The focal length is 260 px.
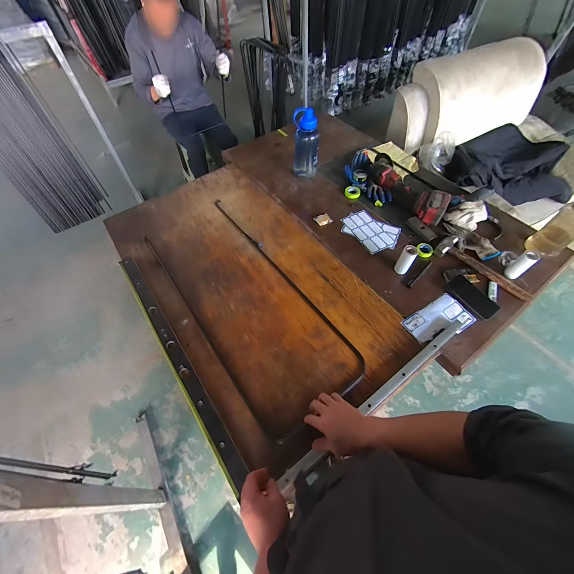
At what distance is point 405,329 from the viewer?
78.5 centimetres

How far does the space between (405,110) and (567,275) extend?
4.596 feet

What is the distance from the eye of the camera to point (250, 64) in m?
2.043

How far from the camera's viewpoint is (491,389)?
1.390 m

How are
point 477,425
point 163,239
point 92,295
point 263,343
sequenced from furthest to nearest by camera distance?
point 92,295 → point 163,239 → point 263,343 → point 477,425

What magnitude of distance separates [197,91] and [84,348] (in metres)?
1.915

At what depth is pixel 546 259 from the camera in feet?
2.996

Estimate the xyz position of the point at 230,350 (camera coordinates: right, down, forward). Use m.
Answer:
(-0.171, 0.190, 0.786)

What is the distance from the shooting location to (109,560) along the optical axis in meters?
1.144

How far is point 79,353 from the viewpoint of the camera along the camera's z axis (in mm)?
1584

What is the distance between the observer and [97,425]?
1.399 meters

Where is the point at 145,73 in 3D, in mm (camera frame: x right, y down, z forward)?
(-897, -1351, 1662)

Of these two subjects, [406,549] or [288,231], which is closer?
[406,549]

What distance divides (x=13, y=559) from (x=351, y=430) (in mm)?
1671

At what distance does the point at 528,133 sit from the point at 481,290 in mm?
1811

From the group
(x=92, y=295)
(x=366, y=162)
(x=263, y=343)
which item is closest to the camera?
(x=263, y=343)

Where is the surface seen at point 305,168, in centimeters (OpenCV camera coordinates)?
(8.5, -53.5, 118.0)

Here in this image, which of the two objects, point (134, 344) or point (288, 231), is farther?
point (134, 344)

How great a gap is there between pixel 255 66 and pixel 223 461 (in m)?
2.572

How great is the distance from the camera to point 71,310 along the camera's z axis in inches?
70.72

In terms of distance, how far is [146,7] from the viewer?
145.4 centimetres

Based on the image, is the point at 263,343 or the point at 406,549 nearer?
the point at 406,549

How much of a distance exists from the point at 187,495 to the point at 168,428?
31.8 centimetres
